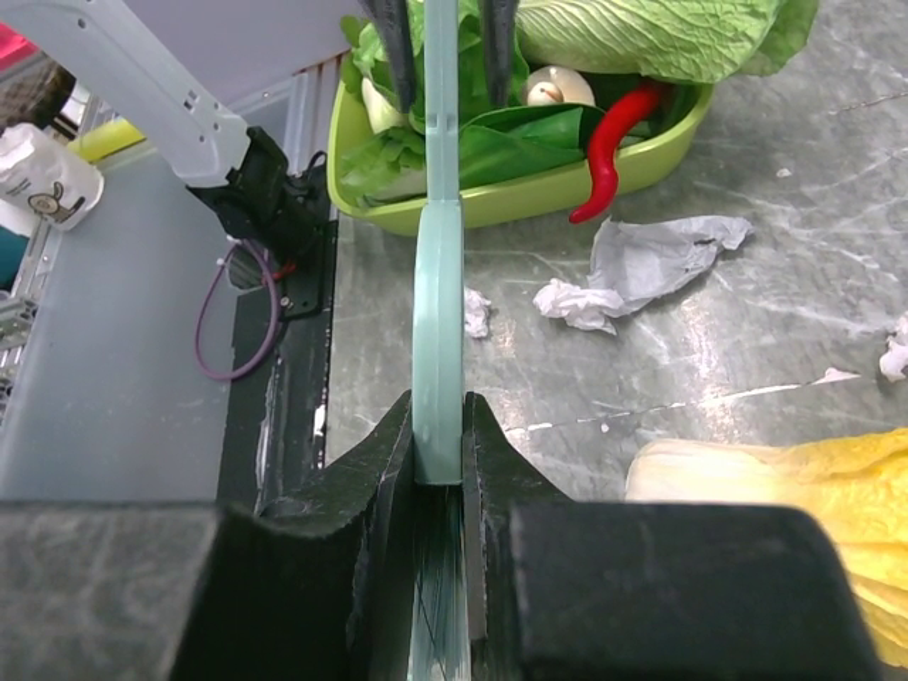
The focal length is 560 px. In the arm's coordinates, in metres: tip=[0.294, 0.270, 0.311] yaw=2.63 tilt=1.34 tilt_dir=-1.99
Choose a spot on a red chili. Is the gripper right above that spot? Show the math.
Red chili: pixel (641, 100)
Where the gripper would land: (606, 532)
Error right in the image ≈ 0.072 m
Error up in the image ≈ 0.312 m
Image right, in the arm's axes = (cos(yaw), sin(yaw)) = (cos(2.63), sin(2.63)) = (-0.872, 0.490)
Image up, in the arm's axes = (-sin(yaw), cos(yaw)) = (-0.490, -0.872)
Move = error right · image right + error up · image up = 0.072 · (-0.872, 0.490) + 0.312 · (-0.490, -0.872) = (-0.216, -0.237) m
Target = tip + move = (0.294, 0.270) + (-0.216, -0.237) = (0.078, 0.033) m
Length of the move = √((-0.216)² + (-0.237)²) = 0.321 m
Lined up (within 0.02 m)? 0.321 ≥ 0.02, so no
